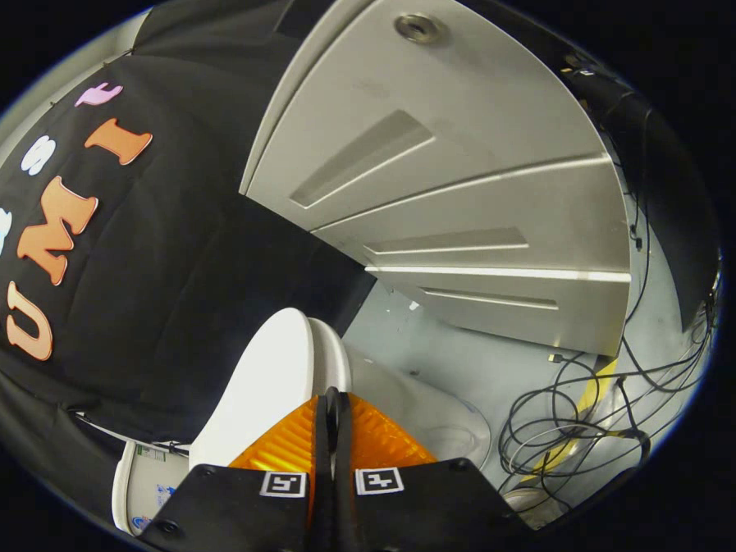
nearest to cam (the spot at pixel (331, 305)|the spot at pixel (195, 317)): The spot at pixel (195, 317)
the spot at pixel (290, 249) to the spot at pixel (352, 282) straight line: 14.1 inches
the spot at pixel (183, 417) depth: 36.2 inches
estimated depth of the spot at pixel (290, 249): 42.1 inches
the spot at pixel (154, 226) distance from lens: 29.2 inches
